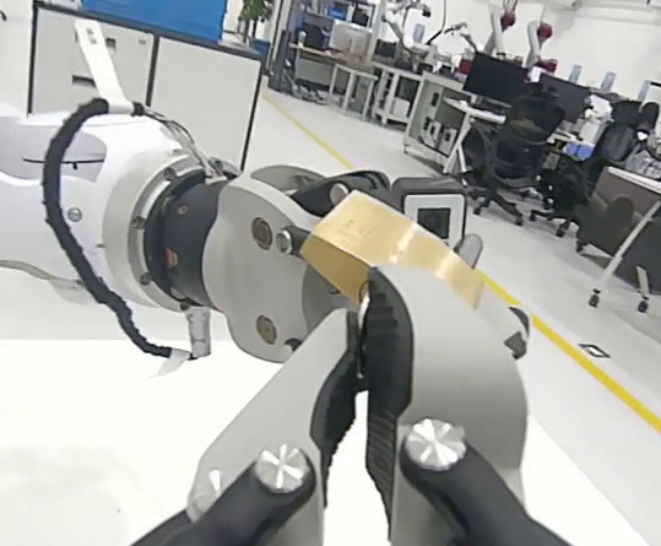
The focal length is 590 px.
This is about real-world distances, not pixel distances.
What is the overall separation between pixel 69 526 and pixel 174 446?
0.377 ft

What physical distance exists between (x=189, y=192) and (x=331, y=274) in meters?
0.093

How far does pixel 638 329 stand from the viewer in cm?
322.7

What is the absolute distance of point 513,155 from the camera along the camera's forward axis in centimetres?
497.0

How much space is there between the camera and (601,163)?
4.495 metres

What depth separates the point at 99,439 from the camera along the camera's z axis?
0.486 meters

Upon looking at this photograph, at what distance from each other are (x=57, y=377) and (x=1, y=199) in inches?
12.18

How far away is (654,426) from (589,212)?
2245mm

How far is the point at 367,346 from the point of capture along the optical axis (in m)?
0.119

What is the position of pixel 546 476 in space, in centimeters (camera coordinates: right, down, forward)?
(21.9, 20.0, 56.5)

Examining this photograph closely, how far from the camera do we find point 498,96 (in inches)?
200.52

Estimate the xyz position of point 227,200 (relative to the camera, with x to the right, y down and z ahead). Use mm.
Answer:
(-36, -28, 222)

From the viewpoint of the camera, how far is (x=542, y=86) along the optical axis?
4.695 meters

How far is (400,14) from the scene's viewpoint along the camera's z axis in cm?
691.0

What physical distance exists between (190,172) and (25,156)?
114 millimetres

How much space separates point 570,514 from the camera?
1.711 ft

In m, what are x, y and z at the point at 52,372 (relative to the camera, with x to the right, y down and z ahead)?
(-0.261, 0.093, 0.554)
